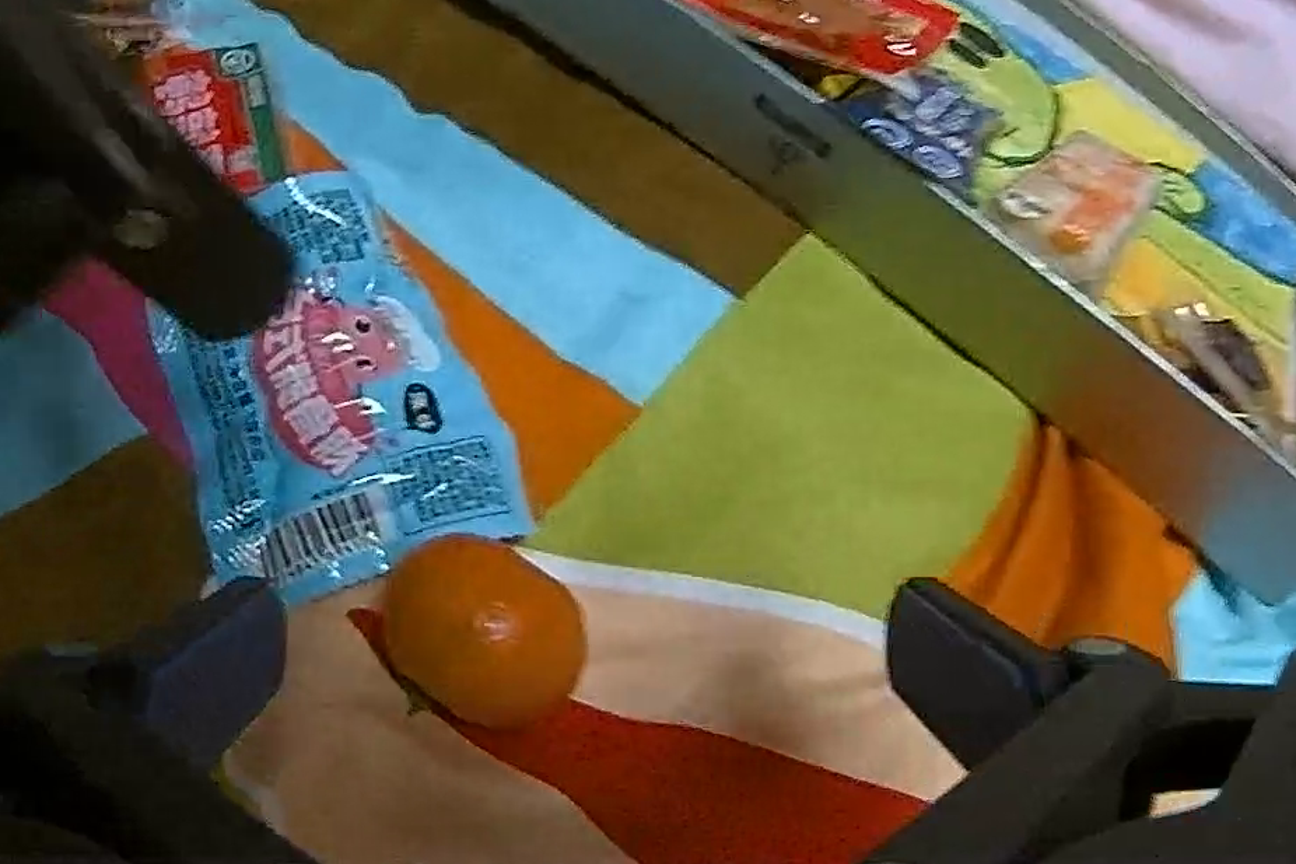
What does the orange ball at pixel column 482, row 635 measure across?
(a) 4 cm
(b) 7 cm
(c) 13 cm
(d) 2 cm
a
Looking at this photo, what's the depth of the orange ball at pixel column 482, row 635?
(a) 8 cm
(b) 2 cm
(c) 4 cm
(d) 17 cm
d
